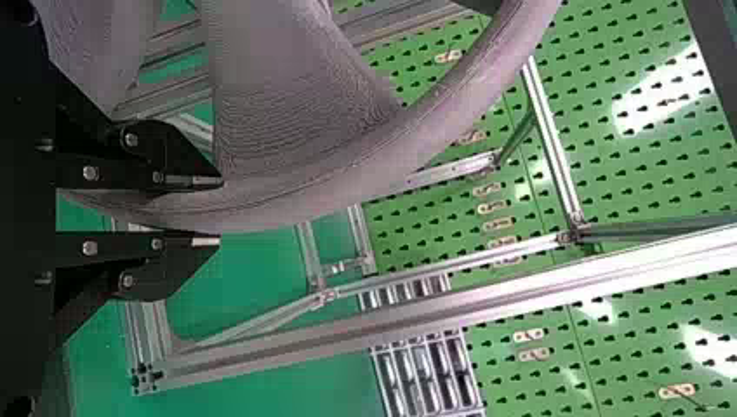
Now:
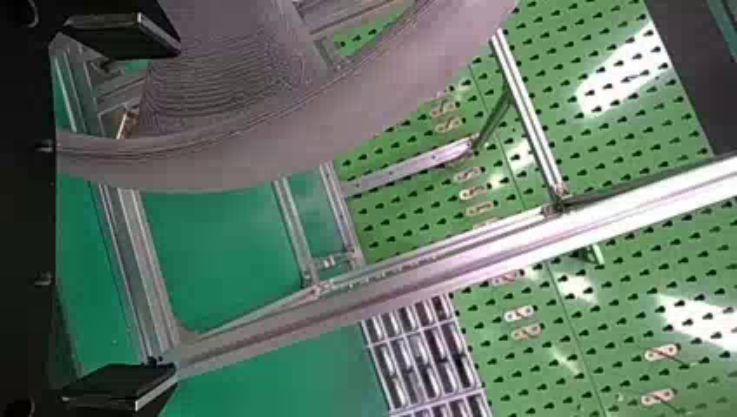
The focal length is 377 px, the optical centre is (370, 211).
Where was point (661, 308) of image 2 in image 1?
[681, 345]
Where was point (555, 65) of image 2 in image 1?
[588, 83]
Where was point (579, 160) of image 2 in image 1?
[605, 183]
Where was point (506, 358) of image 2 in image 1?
[511, 379]
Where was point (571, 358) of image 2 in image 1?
[579, 386]
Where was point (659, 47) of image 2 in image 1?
[702, 71]
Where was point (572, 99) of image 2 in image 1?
[603, 120]
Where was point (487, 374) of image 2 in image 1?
[490, 394]
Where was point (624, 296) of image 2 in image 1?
[642, 328]
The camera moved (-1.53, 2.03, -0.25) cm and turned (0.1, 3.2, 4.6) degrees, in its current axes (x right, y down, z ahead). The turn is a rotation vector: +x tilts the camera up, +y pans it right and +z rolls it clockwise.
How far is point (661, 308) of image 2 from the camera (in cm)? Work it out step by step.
In image 1: (681, 345)
Lens distortion: small
Corrected for the turn = (681, 345) rotated by (-0.1, -3.2, -4.6) degrees = (656, 316)
Disparity in y = 316 − 308 = 8 px, too small to triangulate
Depth by eye ≈ 96.3 cm
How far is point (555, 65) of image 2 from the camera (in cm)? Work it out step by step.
In image 1: (588, 83)
Lens distortion: small
Corrected for the turn = (588, 83) rotated by (-0.1, -3.2, -4.6) degrees = (550, 72)
Disparity in y = 72 − 65 = 7 px, too small to triangulate
Depth by eye ≈ 103.5 cm
